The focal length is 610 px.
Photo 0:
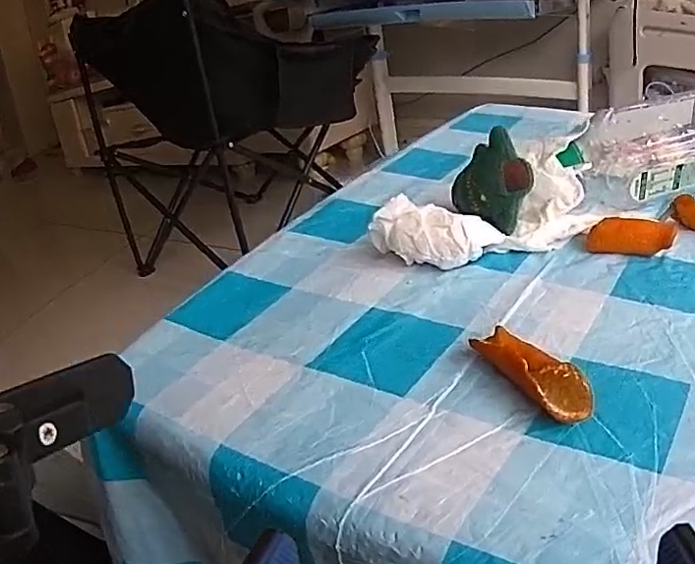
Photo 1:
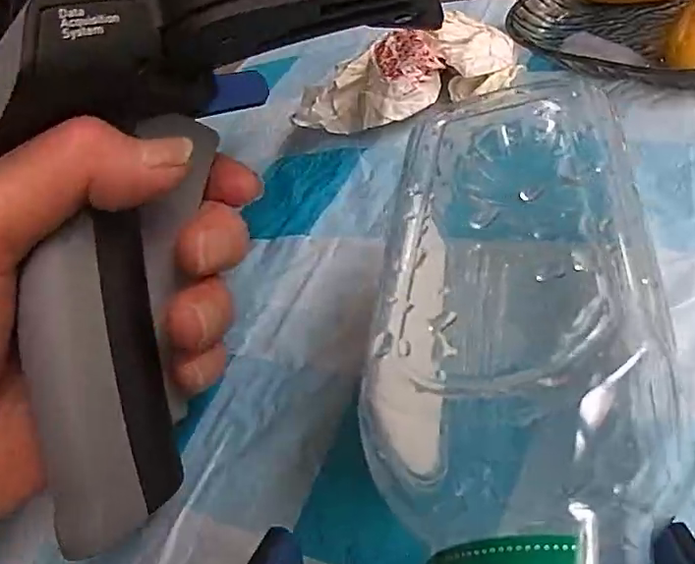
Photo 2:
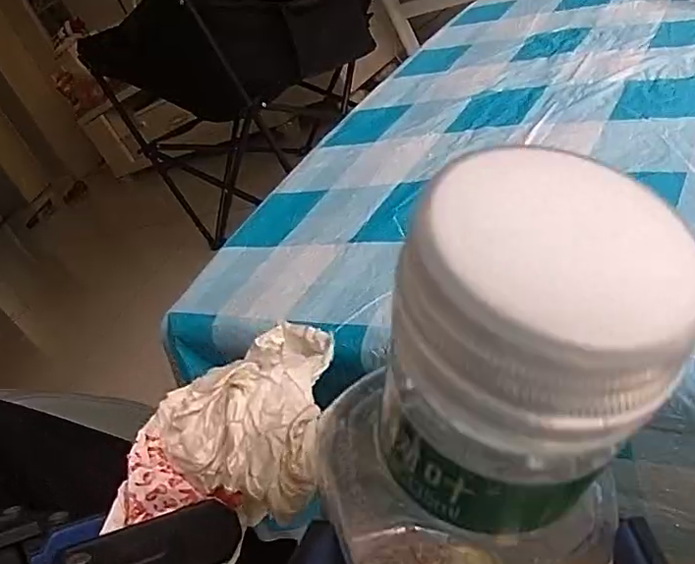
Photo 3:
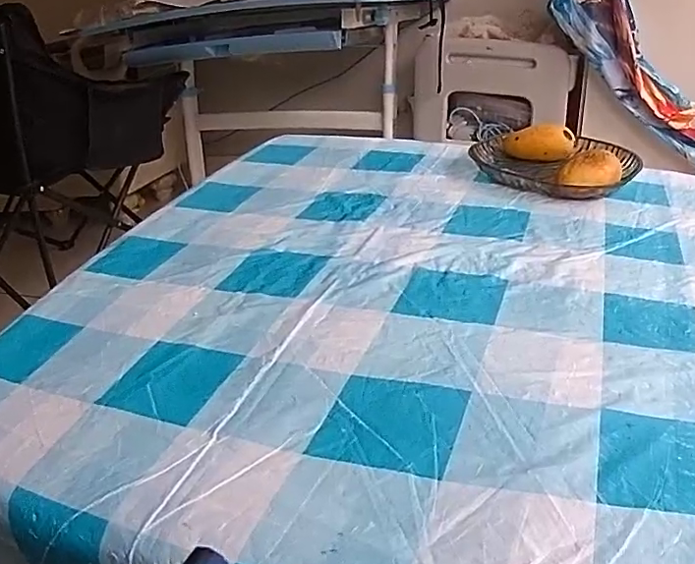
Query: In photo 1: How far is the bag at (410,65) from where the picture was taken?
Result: The z-distance from the camera to the bag at (410,65) is 25.1 cm.
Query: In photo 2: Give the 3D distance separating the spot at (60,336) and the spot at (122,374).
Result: The straight-line distance between the spot at (60,336) and the spot at (122,374) is 64.1 cm.
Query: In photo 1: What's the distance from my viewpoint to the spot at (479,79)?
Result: The scene depth at the spot at (479,79) is 24.7 cm.
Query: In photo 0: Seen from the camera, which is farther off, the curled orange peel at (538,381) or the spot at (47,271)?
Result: Of the curled orange peel at (538,381) and the spot at (47,271), the more distant from the viewpoint is the spot at (47,271).
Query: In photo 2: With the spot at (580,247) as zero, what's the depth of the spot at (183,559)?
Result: The camera's distance to the spot at (183,559) is greater than its distance to the spot at (580,247) by 6.6 cm.
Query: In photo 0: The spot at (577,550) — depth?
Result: The camera is separated from the spot at (577,550) by 16.2 cm.
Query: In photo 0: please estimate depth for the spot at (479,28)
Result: The distance between the camera and the spot at (479,28) comes out to 157.4 cm.
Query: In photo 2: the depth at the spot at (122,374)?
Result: The distance between the camera and the spot at (122,374) comes out to 140.1 cm.
